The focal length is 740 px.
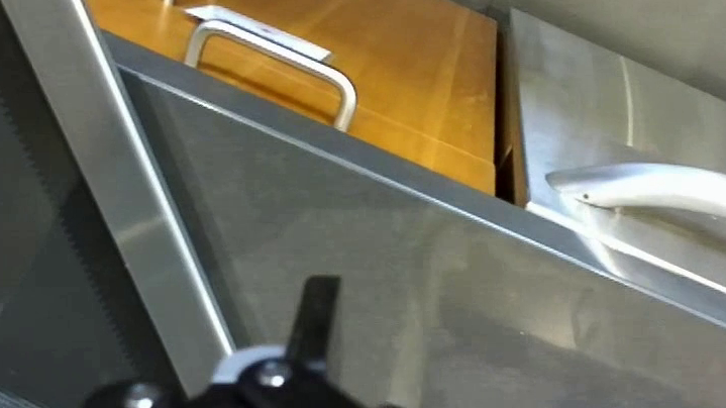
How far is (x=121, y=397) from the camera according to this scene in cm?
10.6

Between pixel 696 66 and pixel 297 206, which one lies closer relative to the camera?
pixel 297 206

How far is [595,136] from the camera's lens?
0.558 metres

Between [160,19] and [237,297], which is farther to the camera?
[160,19]

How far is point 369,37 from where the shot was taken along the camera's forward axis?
67.6cm

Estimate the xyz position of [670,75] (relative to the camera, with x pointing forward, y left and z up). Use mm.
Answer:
(1107, -468, 196)

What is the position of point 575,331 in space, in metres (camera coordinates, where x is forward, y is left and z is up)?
(0.363, -0.106, -0.064)

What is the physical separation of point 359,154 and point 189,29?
218 millimetres

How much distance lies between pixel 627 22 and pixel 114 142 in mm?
942

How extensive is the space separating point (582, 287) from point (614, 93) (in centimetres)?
44.9

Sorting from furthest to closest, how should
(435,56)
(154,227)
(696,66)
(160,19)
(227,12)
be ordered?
(696,66) > (435,56) > (227,12) > (160,19) > (154,227)

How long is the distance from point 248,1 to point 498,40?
394 mm

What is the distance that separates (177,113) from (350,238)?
0.330ft

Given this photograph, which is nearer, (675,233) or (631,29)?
(675,233)

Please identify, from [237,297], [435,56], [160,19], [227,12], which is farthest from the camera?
[435,56]

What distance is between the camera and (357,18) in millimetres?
731

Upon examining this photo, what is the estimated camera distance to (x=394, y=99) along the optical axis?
547 mm

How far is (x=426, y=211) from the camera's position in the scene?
35.2 cm

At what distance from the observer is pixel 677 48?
42.88 inches

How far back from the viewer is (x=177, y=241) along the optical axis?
1.157ft

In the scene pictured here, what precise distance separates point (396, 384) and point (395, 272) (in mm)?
68

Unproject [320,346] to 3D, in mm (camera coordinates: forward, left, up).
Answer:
(126, 7, -24)

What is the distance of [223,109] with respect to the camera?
1.156 ft
